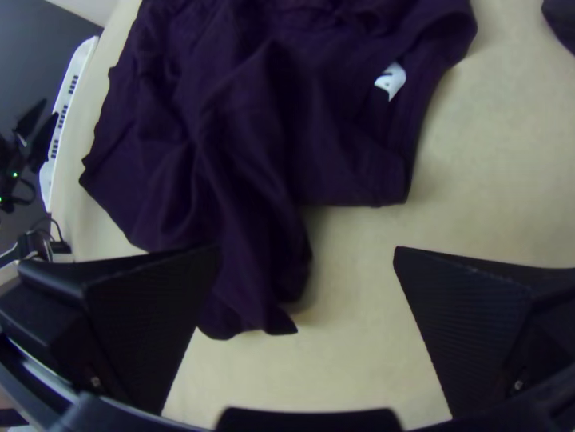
Input: From where the camera stands, is point (481,130) or point (189,219) closer? Answer in a sentence.
Output: Checking point (481,130) against point (189,219), the one with less depth is point (481,130).
Input: From where the camera stands, is point (496,238) or point (170,130) closer? Answer in a sentence.
Output: Checking point (496,238) against point (170,130), the one with less depth is point (496,238).
Input: Judging from the image, how far is point (481,130) from point (170,130) in meters? Answer in a sentence.
Output: The vector from point (481,130) to point (170,130) has a length of 0.276 metres.
Input: Along the viewing direction, how far away is point (345,202) in meters? Answer in a sentence.
Output: Looking through the camera, point (345,202) is about 0.176 metres away.
